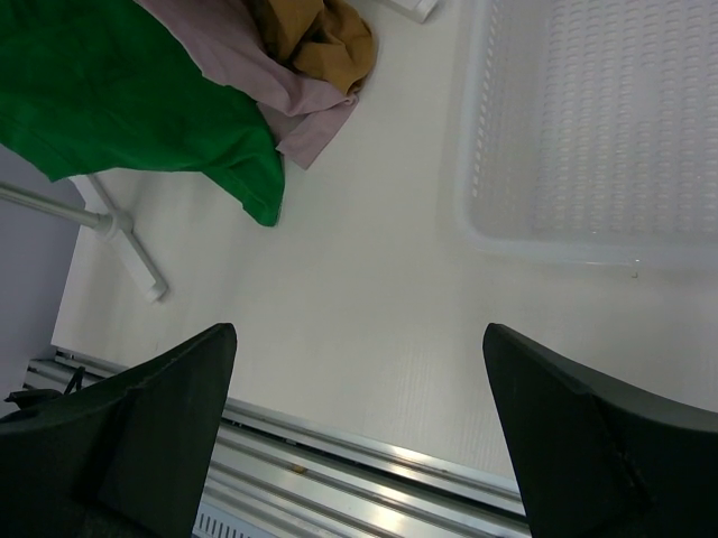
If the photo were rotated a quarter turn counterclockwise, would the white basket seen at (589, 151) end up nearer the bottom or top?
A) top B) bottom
A
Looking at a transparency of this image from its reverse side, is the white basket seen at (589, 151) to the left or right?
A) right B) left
B
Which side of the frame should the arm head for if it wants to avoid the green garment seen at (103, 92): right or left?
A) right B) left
A
